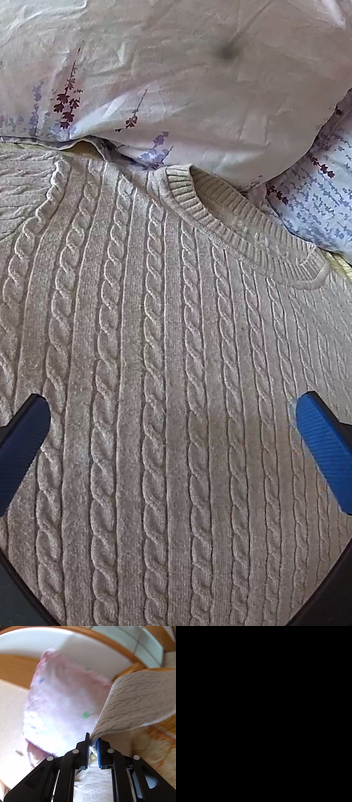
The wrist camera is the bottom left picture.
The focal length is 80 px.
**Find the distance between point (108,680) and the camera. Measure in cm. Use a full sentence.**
Measured from the camera, point (108,680) is 28.5cm away.

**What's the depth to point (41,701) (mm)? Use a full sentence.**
The distance from the camera to point (41,701) is 238mm.

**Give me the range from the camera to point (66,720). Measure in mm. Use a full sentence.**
The distance between the lens and point (66,720) is 254mm.

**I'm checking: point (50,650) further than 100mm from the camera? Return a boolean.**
True

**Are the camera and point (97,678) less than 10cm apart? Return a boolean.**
False

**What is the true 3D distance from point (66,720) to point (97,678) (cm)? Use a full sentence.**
The segment joining point (66,720) and point (97,678) has a length of 17.5cm.

